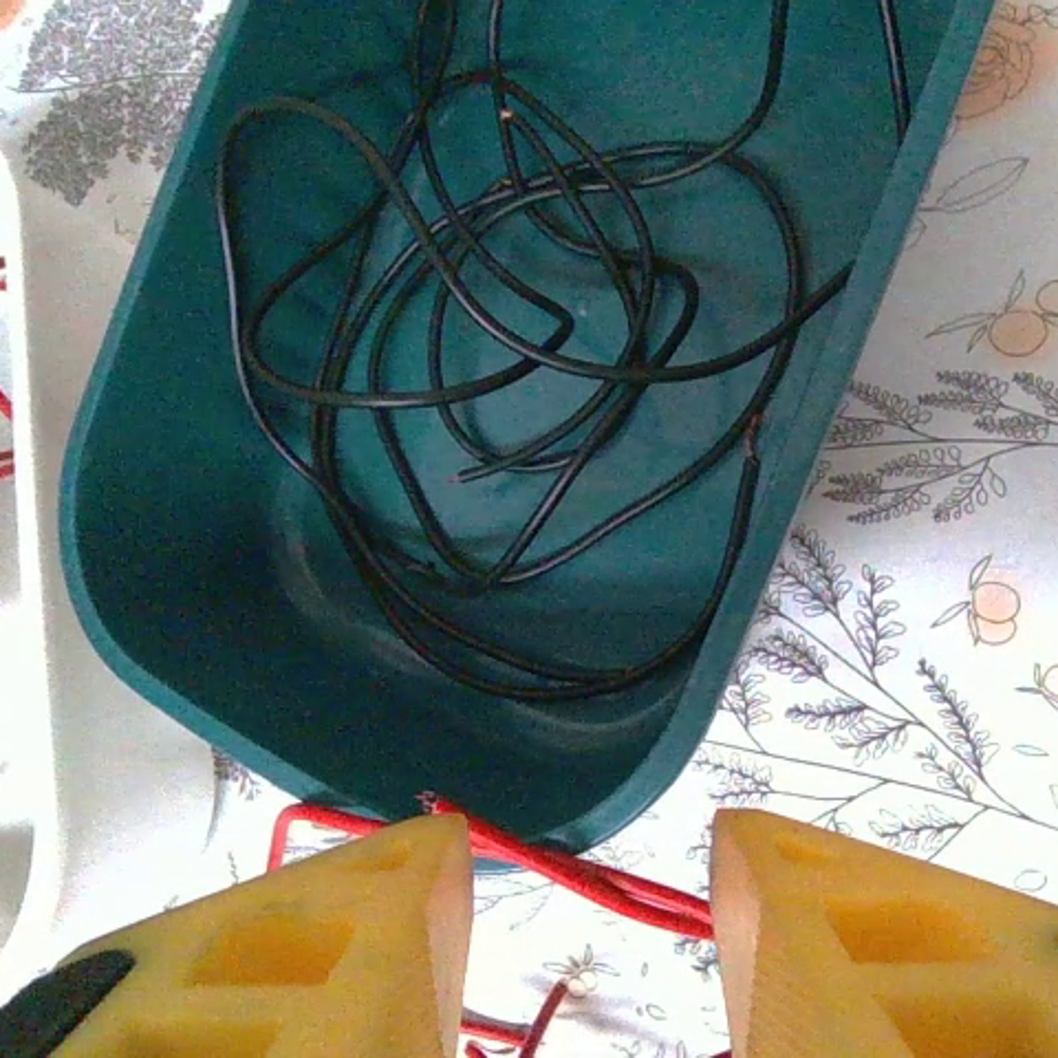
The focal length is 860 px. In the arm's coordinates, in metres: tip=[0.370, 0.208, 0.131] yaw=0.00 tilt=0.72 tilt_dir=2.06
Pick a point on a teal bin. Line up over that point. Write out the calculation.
Teal bin: pixel (135, 552)
Going straight down, the gripper lands at: (779, 766)
Offset right in the image ≈ -0.142 m
Offset up in the image ≈ 0.053 m
Image right, in the arm's axes = (cos(yaw), sin(yaw)) = (cos(0.00), sin(0.00)) = (1.000, 0.000)
Image up, in the arm's axes = (-sin(yaw), cos(yaw)) = (0.000, 1.000)
Move = offset right × image right + offset up × image up = -0.142 × (1.000, 0.000) + 0.053 × (0.000, 1.000) = (-0.142, 0.053) m
Goal = tip + move = (0.370, 0.208) + (-0.142, 0.053) = (0.228, 0.261) m
Length of the move = √((-0.142)² + 0.053²) = 0.152 m
Lined up before the move (within 0.02 m)? 0.152 ≥ 0.02, so no
